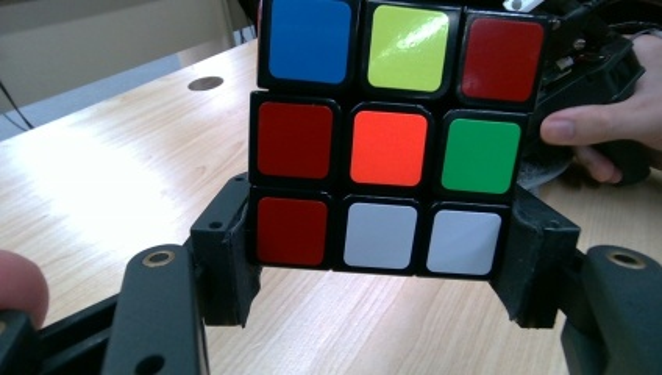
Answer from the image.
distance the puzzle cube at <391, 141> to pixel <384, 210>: 0.6 inches
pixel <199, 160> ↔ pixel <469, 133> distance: 11.8 inches
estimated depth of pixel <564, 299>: 2.8 inches
